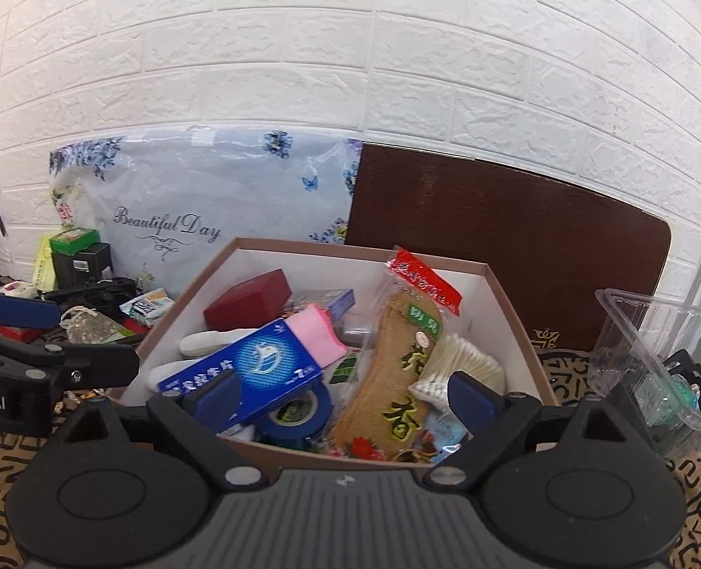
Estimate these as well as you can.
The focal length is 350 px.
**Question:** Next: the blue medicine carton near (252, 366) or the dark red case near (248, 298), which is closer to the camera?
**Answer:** blue medicine carton

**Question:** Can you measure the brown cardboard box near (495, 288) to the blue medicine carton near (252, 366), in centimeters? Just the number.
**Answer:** 25.9

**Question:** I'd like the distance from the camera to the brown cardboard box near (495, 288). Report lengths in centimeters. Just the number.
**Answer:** 35.0

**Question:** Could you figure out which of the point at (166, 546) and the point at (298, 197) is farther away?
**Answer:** point at (298, 197)

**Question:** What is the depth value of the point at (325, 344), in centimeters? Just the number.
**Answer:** 29.0

